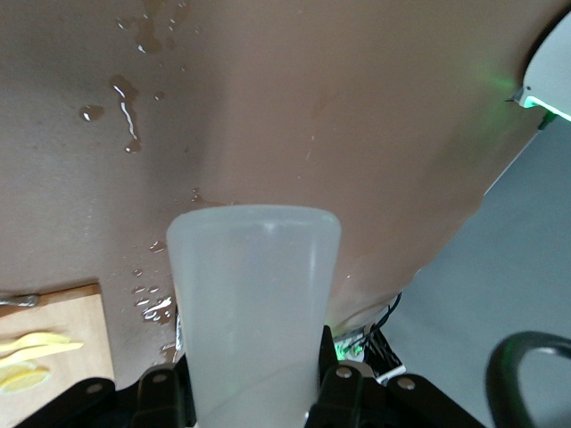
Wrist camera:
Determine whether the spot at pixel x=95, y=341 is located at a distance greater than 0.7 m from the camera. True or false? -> False.
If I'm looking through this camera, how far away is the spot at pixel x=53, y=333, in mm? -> 421 mm.
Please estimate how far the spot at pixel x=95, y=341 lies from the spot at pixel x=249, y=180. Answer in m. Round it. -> 0.32 m.
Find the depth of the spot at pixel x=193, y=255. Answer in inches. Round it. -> 5 in.
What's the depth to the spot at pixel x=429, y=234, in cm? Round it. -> 83 cm.
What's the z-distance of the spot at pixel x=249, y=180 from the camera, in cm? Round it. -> 41 cm.
